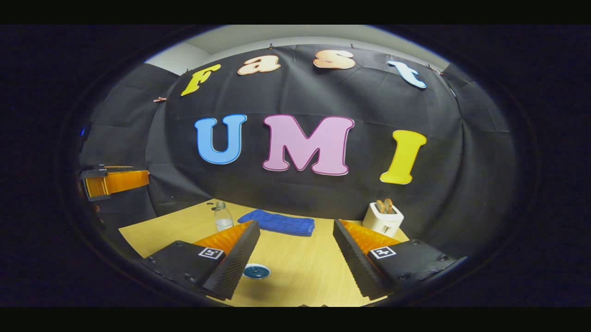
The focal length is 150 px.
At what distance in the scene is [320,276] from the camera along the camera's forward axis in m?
0.42

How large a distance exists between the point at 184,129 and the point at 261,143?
62.5 cm

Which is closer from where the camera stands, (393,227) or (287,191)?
(393,227)

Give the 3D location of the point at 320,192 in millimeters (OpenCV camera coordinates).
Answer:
(135, 69, 746)

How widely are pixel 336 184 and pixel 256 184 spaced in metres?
0.42

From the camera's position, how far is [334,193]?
731mm

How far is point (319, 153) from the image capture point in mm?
675

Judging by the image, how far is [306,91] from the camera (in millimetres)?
585

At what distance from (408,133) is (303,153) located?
0.54 m

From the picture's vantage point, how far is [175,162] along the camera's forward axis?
3.005 ft

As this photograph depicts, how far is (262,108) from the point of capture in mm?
662

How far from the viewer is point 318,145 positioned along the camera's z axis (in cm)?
66.2

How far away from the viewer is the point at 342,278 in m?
0.40

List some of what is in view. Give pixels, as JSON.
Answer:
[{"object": "teacup", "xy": [256, 271]}]

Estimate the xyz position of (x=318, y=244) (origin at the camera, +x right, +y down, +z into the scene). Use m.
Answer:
(0.108, 0.314, 0.600)

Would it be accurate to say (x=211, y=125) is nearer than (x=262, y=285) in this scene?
No

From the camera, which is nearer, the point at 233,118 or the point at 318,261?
the point at 318,261

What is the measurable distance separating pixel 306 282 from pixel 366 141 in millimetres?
682
